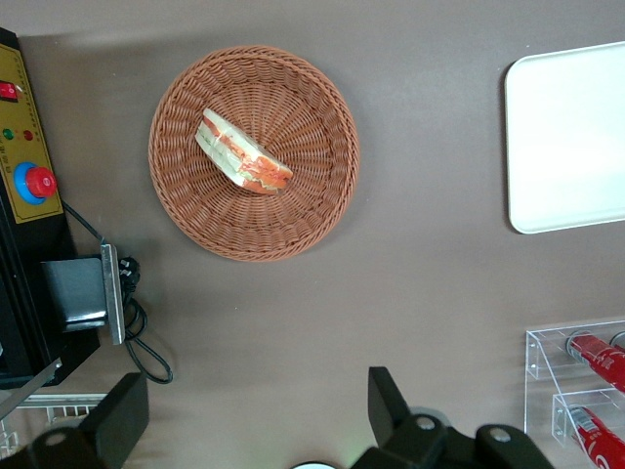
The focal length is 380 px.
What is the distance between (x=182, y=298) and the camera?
62.8 cm

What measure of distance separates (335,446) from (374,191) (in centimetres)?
47.0

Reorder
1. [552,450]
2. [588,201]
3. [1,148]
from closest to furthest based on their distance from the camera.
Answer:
[1,148] → [588,201] → [552,450]

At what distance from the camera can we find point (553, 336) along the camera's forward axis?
65.1 cm

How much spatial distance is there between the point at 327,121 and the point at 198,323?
39.0 centimetres

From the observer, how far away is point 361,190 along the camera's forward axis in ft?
1.94

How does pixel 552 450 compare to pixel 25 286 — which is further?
pixel 552 450

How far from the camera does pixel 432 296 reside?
2.074 ft

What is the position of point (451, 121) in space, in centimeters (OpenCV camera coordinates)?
(20.6, -17.8, 56.9)

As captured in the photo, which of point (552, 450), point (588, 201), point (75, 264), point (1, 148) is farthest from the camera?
point (552, 450)

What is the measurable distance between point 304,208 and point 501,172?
12.29 inches

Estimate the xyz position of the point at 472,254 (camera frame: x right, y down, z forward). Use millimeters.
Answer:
(256, 25, 617)

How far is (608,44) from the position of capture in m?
0.55

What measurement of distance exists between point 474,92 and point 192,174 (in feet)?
1.44

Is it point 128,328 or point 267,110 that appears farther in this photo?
point 128,328

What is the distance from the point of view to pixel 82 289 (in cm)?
55.8

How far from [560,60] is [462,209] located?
0.827ft

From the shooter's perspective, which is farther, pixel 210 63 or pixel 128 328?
pixel 128 328

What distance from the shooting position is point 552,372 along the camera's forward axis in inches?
26.16

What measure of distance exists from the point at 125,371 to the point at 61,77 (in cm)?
48.2

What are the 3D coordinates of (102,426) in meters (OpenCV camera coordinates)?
(-0.062, 0.054, 0.109)

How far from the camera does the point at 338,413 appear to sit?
68.1 centimetres

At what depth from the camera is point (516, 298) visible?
0.63 metres
